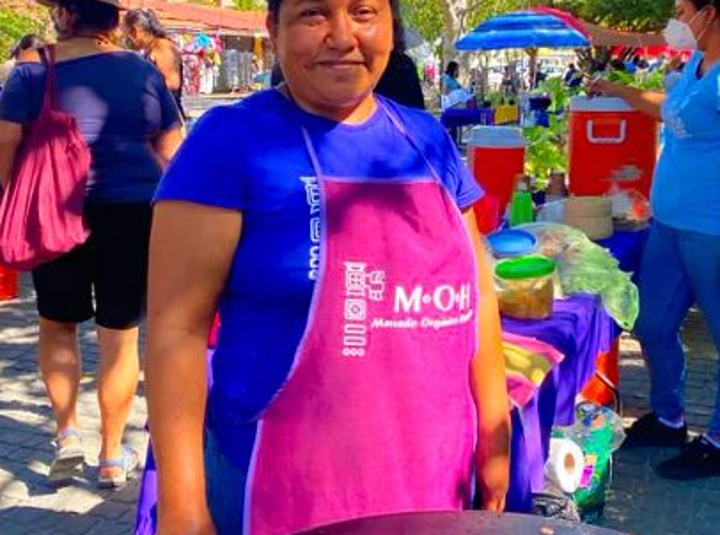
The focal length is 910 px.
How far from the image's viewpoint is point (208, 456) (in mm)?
1603

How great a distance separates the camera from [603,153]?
183 inches

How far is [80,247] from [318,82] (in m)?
2.28

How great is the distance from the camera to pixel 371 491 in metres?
1.51

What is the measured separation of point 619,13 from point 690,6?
28.7 m

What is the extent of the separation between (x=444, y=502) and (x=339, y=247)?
1.64ft

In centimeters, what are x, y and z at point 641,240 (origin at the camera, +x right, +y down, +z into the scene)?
(130, -13, 425)

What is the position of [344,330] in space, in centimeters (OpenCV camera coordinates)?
(-2, 10, 143)

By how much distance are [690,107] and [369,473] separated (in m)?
2.55

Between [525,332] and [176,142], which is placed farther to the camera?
[176,142]

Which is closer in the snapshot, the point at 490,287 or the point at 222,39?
the point at 490,287

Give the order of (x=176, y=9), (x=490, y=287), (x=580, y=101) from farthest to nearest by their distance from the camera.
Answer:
1. (x=176, y=9)
2. (x=580, y=101)
3. (x=490, y=287)

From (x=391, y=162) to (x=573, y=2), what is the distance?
32.9m

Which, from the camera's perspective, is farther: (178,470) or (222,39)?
(222,39)

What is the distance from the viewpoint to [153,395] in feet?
4.87

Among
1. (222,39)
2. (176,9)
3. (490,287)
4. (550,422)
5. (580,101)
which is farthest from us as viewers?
(222,39)

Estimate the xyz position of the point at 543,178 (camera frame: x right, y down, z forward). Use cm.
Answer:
(118, -58, 583)

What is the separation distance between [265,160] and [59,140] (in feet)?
7.15

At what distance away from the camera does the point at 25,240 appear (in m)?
3.38

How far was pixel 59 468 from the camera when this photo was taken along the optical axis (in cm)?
385

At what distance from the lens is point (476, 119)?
13162 mm

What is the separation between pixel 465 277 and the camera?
1566mm

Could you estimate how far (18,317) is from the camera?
20.9 ft
